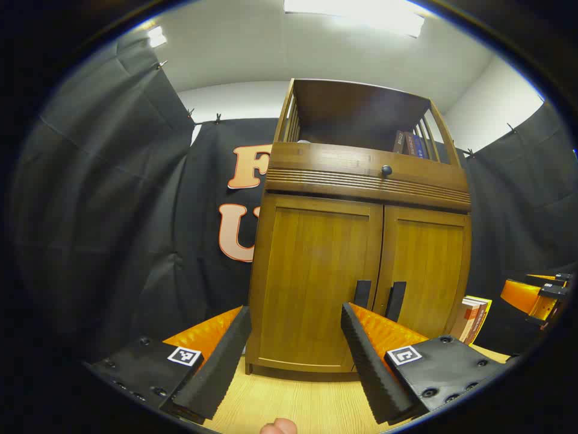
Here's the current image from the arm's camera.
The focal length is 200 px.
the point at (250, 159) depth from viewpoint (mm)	996
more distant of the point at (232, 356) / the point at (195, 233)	point at (195, 233)
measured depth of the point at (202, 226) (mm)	1002
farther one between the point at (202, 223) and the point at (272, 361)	point at (202, 223)
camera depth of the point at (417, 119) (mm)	621
